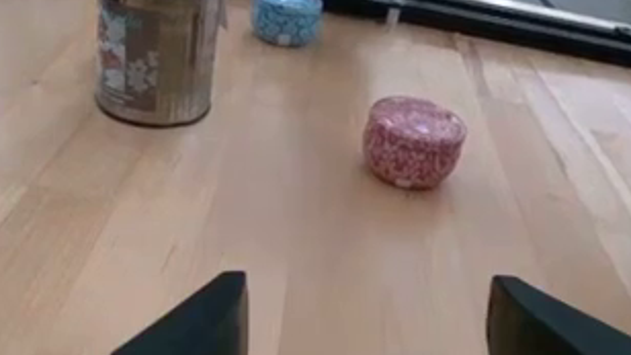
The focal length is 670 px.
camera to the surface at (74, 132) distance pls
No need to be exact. Around 41 centimeters.
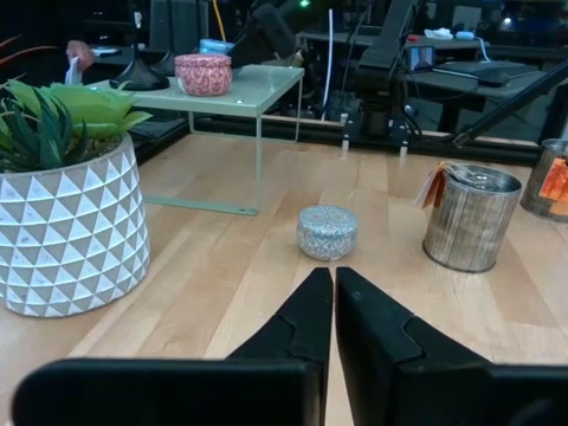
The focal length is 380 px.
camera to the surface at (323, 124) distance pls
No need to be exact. Around 77 centimeters.
